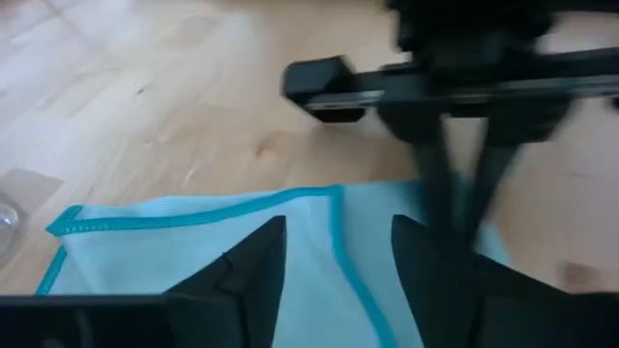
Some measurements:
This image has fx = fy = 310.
Q1. What lateral offset separates the light blue towel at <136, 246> from the gripper's fingertips? (Unit: mm)
A1. Should be 105 millimetres left.

Q2. What's the lateral misalignment of the teal hem at <65, 226> relative to the jaws? (Unit: mm)
A2. Around 151 millimetres left.

Q3. The light blue towel: still ahead of the fingertips after they advance 68 millimetres in the direction they face? True or false?
A3. False.

Q4. How far in front of the end effector tip, along its axis, is the teal hem at <65, 226>? (Unit: mm)
A4. 59 millimetres ahead.

